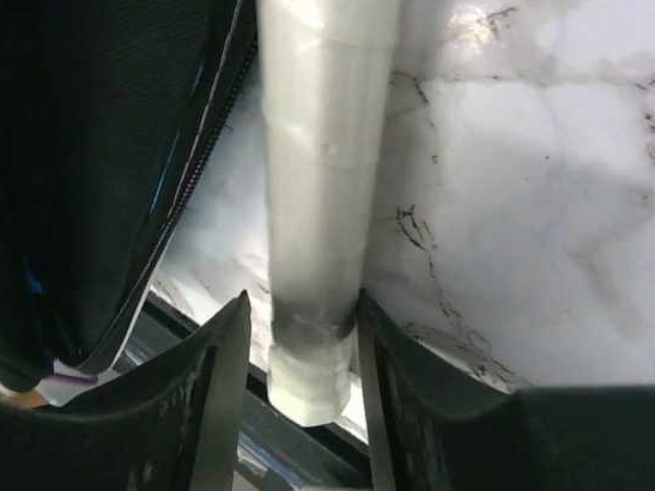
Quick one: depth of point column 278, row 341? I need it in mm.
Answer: Approximately 145 mm
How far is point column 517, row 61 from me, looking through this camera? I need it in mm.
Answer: Approximately 86 mm
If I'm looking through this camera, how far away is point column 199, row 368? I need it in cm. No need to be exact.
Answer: Approximately 9 cm
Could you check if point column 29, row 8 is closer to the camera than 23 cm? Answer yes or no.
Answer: Yes
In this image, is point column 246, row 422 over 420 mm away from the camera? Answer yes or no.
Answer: No
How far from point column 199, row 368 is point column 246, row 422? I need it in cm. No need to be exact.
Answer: Approximately 21 cm
